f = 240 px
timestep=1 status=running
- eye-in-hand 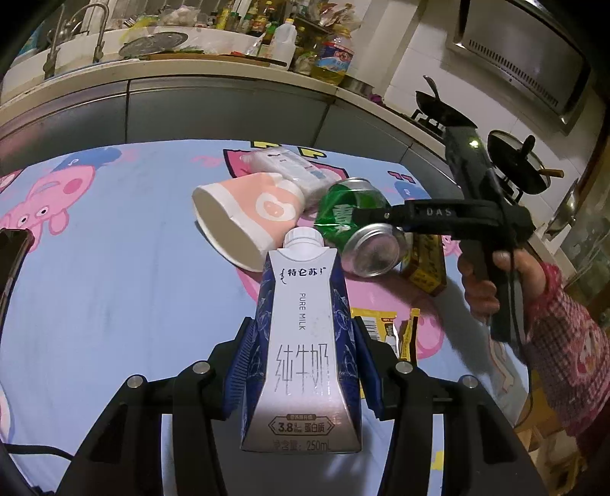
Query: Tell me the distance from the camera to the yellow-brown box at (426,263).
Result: The yellow-brown box at (426,263) appears at a camera distance of 248mm.
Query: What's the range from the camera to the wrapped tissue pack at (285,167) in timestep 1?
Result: The distance from the camera to the wrapped tissue pack at (285,167) in timestep 1 comes out to 256mm.
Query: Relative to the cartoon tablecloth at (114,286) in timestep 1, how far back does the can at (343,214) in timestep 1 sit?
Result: Along the depth axis, the can at (343,214) in timestep 1 lies beyond the cartoon tablecloth at (114,286) in timestep 1 by 70mm.
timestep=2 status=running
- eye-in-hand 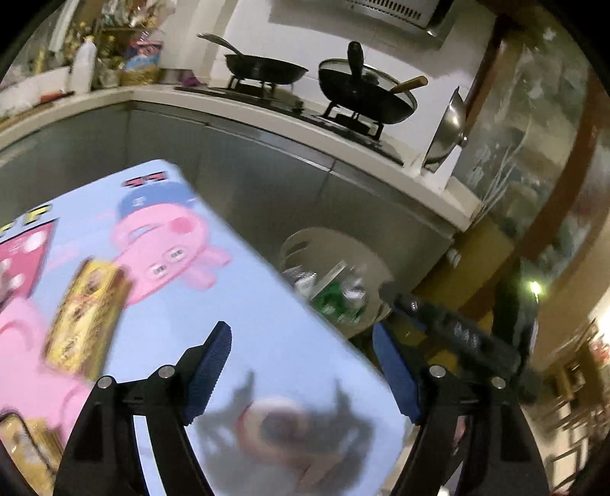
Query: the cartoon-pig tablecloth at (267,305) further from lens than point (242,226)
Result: No
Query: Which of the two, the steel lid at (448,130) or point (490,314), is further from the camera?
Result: Looking at the steel lid at (448,130) and point (490,314), the one further back is the steel lid at (448,130).
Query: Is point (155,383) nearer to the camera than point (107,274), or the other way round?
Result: Out of point (107,274) and point (155,383), closest to the camera is point (155,383).
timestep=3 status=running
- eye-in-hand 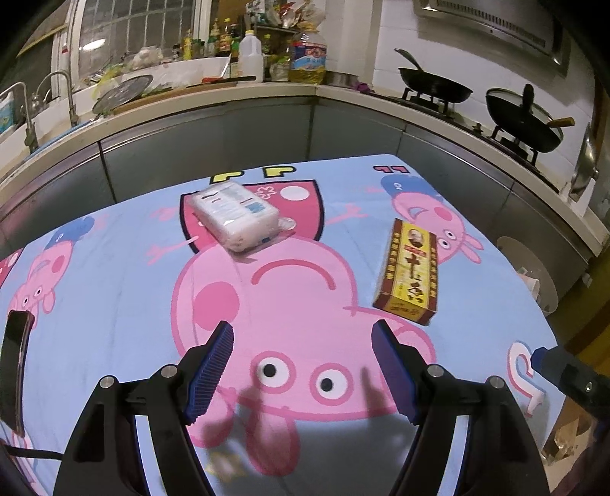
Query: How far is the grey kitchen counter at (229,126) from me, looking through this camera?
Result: The grey kitchen counter at (229,126) is at a depth of 612mm.
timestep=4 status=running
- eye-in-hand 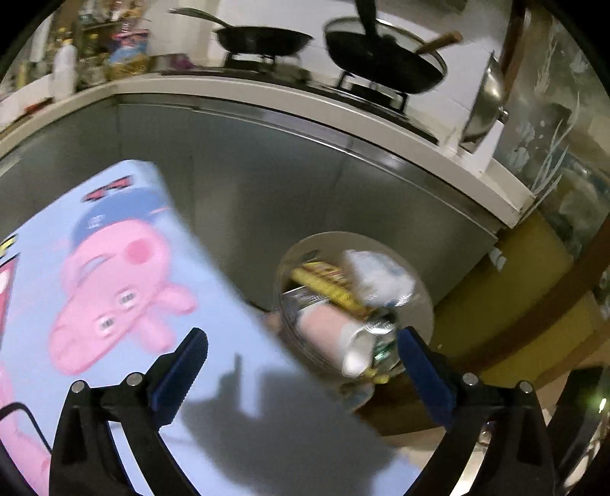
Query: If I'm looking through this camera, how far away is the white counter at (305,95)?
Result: The distance between the lens and the white counter at (305,95) is 346mm.
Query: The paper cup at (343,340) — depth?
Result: Along the camera's viewing axis, the paper cup at (343,340) is 216mm out.
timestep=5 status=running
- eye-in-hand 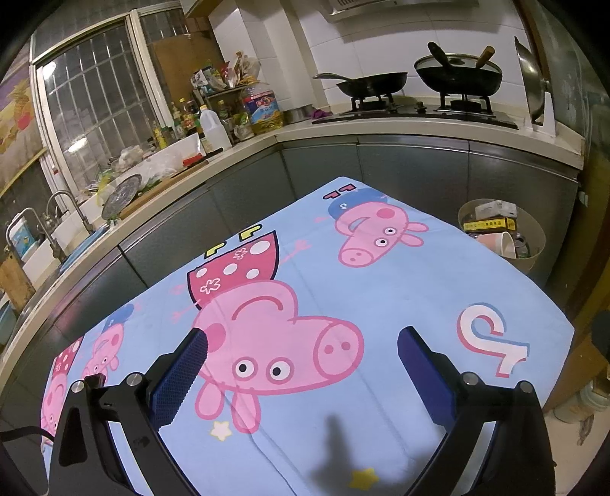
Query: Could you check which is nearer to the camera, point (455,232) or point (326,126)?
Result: Between point (455,232) and point (326,126), the one more in the foreground is point (455,232).
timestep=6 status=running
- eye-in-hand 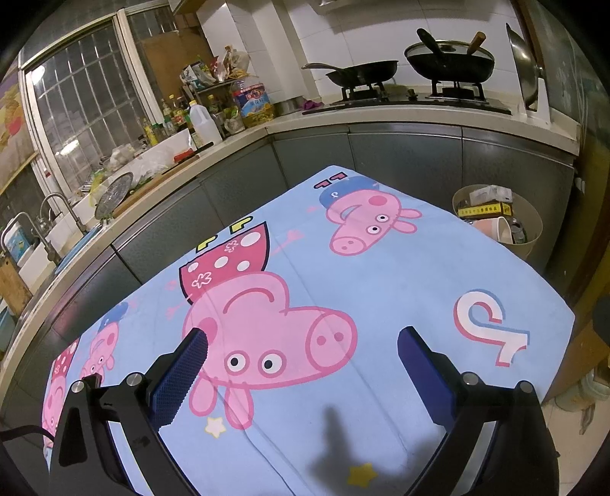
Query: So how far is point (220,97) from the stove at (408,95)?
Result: The actual distance between point (220,97) and the stove at (408,95) is close to 1025mm.
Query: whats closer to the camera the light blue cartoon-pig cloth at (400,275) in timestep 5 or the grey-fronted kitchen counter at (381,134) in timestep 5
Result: The nearer to the camera, of the light blue cartoon-pig cloth at (400,275) in timestep 5 and the grey-fronted kitchen counter at (381,134) in timestep 5, is the light blue cartoon-pig cloth.
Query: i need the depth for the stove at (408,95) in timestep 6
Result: The image puts the stove at (408,95) in timestep 6 at a depth of 564mm.
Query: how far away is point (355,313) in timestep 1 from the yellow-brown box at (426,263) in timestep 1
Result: The estimated distance from point (355,313) in timestep 1 to the yellow-brown box at (426,263) in timestep 1 is 120mm.
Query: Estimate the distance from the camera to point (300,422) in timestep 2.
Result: Point (300,422) in timestep 2 has a depth from the camera of 181mm.
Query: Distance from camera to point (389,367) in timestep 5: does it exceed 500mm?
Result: No
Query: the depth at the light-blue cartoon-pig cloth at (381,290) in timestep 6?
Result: Seen from the camera, the light-blue cartoon-pig cloth at (381,290) in timestep 6 lies at a depth of 274mm.
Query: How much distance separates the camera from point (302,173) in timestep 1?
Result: The depth of point (302,173) in timestep 1 is 260mm.
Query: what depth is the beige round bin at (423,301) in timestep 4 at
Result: Measured from the camera, the beige round bin at (423,301) in timestep 4 is 299mm away.
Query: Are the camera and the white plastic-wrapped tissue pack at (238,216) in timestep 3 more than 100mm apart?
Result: Yes
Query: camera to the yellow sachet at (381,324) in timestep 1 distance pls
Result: The image puts the yellow sachet at (381,324) in timestep 1 at a depth of 201mm.
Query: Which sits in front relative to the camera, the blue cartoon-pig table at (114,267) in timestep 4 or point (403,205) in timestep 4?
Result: Out of the blue cartoon-pig table at (114,267) in timestep 4 and point (403,205) in timestep 4, closest to the camera is the blue cartoon-pig table at (114,267) in timestep 4.
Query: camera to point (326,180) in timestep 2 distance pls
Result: The depth at point (326,180) in timestep 2 is 542mm.
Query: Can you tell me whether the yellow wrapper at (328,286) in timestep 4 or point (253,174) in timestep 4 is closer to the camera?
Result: Of the yellow wrapper at (328,286) in timestep 4 and point (253,174) in timestep 4, the one in front from the camera's view is the yellow wrapper at (328,286) in timestep 4.
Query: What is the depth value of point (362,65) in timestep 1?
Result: Point (362,65) in timestep 1 is at a depth of 973mm.
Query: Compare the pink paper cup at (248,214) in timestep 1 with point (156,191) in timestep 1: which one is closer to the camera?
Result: Of the pink paper cup at (248,214) in timestep 1 and point (156,191) in timestep 1, the camera is closer to the pink paper cup at (248,214) in timestep 1.
